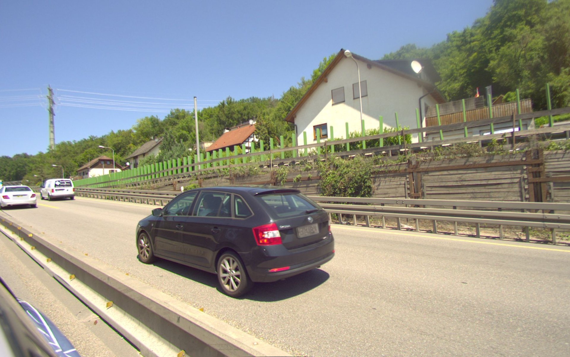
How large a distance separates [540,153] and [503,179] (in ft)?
3.28

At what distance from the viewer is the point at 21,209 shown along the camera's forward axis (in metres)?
18.8

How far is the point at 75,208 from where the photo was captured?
63.3 ft

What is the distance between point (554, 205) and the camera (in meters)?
6.64

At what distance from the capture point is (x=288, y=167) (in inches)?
519

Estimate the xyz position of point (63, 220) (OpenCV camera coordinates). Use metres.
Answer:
(-9.56, 1.81, 13.05)

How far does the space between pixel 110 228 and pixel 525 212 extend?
11985mm

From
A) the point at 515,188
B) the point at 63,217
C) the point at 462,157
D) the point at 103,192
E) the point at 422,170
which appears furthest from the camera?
the point at 103,192

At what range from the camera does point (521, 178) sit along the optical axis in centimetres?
783

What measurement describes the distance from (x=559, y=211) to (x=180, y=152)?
110 ft

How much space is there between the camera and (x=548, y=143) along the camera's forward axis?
25.0 feet

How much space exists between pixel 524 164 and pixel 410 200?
3.10 m

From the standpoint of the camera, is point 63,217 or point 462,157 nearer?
point 462,157

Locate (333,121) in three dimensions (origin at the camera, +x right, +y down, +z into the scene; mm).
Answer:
(4682, -4801, 26181)

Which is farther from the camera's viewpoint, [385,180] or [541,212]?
[385,180]

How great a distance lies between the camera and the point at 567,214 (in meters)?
6.39

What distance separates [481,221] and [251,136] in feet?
138

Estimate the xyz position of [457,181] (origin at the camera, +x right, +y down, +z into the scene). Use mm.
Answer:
(5266, 115, 8811)

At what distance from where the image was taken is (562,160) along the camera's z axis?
7.31m

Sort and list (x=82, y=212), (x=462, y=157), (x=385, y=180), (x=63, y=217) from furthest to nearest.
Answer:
(x=82, y=212) > (x=63, y=217) > (x=385, y=180) > (x=462, y=157)

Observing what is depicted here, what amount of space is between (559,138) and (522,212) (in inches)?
93.2

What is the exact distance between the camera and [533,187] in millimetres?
7673

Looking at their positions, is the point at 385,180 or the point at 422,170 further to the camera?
the point at 385,180
